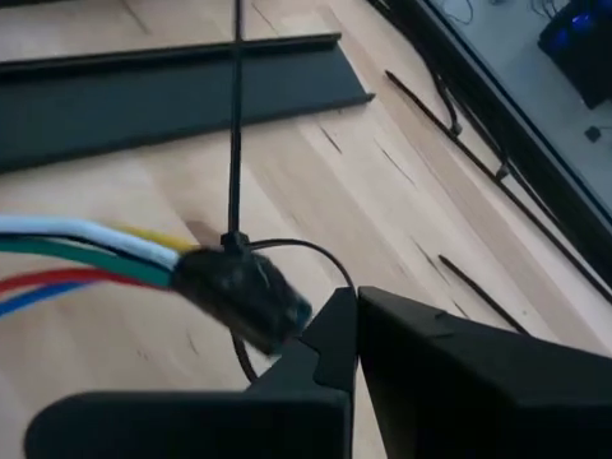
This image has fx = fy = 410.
The scene depth at the thin black ziptie @ (235, 128) is 0.220 m.
The scene depth at the spot at (131, 356) is 0.168 m.
The scene depth at the spot at (128, 154) is 0.200 m.
The scene depth at the spot at (270, 172) is 0.225 m.
The scene depth at the spot at (36, 83) is 0.196 m.
